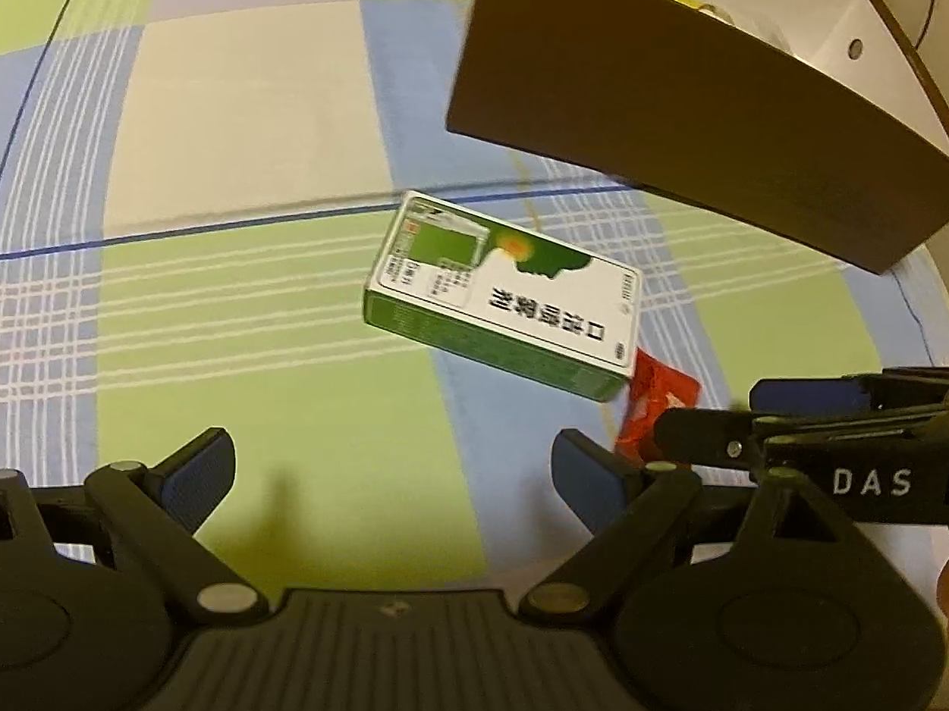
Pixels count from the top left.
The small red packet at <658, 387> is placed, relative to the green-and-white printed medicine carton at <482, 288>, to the right in this shot.
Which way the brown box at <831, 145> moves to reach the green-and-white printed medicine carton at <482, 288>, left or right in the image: left.
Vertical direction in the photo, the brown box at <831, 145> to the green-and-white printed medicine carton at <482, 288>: down.
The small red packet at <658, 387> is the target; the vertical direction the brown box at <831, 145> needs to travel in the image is down.
